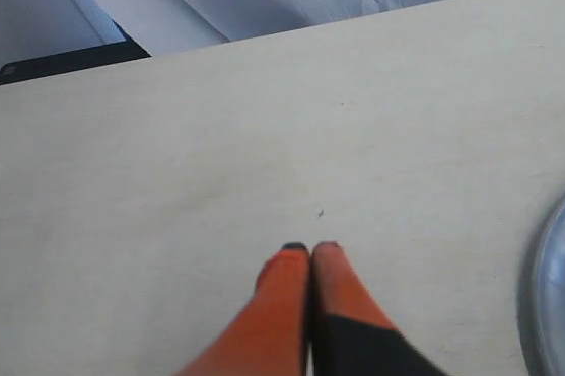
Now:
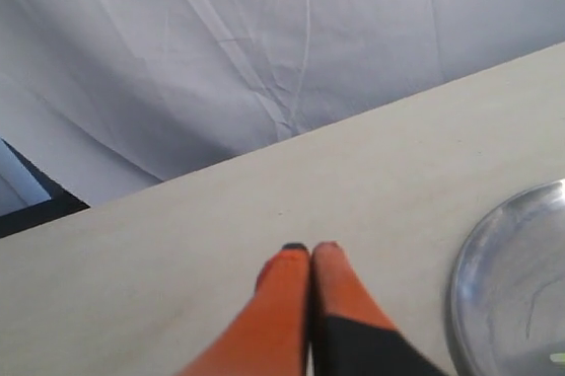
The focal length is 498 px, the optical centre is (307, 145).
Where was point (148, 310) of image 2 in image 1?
[181, 186]
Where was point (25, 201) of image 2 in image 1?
[103, 39]
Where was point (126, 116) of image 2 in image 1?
out of view
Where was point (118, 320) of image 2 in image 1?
[149, 190]
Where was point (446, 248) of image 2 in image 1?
[544, 189]
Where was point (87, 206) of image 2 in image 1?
[148, 55]
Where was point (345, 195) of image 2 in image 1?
[427, 96]
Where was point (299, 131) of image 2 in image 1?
[389, 6]
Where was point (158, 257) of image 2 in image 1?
[202, 130]
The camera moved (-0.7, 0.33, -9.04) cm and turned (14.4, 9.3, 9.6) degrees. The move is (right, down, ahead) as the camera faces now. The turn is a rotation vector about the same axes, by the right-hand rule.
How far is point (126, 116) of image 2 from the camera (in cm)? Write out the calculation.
Match in image 1: out of view, so can't triangulate
Estimated depth ≈ 70.2 cm
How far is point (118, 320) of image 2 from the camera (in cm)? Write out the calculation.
Match in image 1: (149, 190)
Lens distortion: small
Without the rotation = (149, 190) rotated by (-14.4, -9.3, -9.6) degrees = (63, 367)
Disparity in x = 63 - 118 = -55 px
Pixels from centre = 63 - 307 = -244 px
Depth = (focal length * move right - pixels from centre * move ahead) / disparity = (498 * (-0.7) - (-244) * (-9.04)) / (-55) = (-348.6 - 2205.76) / (-55) = -2554.36 / (-55) = 46.4 cm
